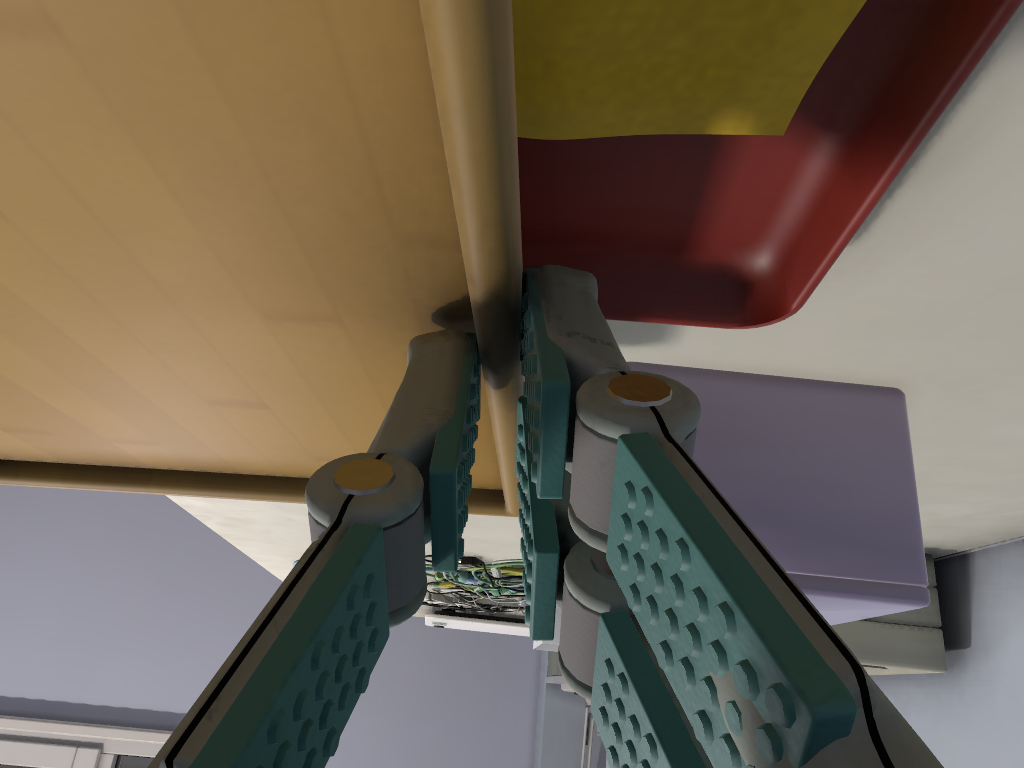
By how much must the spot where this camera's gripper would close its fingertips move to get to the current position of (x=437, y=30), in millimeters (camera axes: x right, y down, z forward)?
(-5, -39, -59)

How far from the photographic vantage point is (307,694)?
0.070 m

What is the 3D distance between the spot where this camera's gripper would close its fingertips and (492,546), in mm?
519

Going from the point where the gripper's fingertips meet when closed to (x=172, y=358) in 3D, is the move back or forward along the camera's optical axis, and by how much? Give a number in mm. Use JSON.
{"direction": "forward", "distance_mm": 35}

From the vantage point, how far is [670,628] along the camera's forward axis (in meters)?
0.070

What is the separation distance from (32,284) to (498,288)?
3.58 inches

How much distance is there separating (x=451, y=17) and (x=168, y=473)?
22.3 cm

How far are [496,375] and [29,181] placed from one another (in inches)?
3.18

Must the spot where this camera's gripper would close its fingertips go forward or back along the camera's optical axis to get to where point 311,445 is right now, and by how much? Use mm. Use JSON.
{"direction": "forward", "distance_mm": 86}

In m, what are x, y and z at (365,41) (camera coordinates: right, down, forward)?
(-0.016, -0.038, 0.081)

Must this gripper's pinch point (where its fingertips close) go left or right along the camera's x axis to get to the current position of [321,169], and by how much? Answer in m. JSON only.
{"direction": "left", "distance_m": 0.024}

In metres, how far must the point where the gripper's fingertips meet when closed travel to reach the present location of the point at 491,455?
0.084

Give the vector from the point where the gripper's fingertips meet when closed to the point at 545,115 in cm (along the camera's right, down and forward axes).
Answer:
(0.9, -5.8, 1.4)

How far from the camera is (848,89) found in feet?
0.460

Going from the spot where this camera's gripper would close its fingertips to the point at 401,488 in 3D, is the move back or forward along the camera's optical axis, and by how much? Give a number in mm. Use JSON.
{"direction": "back", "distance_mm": 38}

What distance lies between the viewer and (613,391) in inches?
3.46

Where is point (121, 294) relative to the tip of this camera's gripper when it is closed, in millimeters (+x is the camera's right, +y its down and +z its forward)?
(-71, -22, 9)

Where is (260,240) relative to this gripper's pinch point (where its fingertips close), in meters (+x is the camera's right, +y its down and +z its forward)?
(-0.038, -0.029, -0.011)

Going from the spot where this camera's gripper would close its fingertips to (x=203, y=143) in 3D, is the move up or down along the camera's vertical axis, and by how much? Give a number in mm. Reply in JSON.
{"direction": "up", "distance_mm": 38}

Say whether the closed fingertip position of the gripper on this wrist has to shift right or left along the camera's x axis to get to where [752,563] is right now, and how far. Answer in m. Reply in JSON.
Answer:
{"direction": "right", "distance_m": 0.023}
